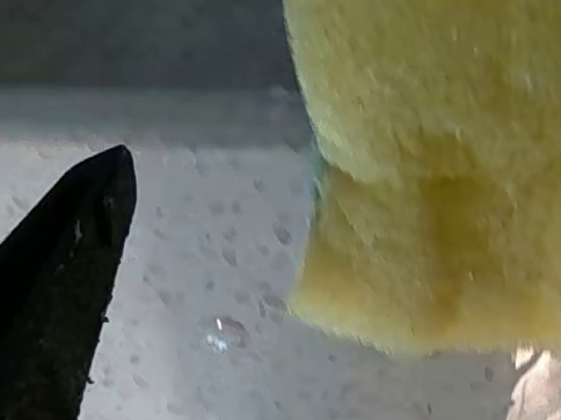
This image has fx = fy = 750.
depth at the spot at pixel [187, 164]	6 inches
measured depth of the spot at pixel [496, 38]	4 inches
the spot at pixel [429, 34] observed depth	4 inches
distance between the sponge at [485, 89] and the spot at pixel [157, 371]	4 inches
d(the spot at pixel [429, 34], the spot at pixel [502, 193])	1 inch
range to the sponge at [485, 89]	4 inches
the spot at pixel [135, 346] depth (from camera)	7 inches
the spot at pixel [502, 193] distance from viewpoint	4 inches
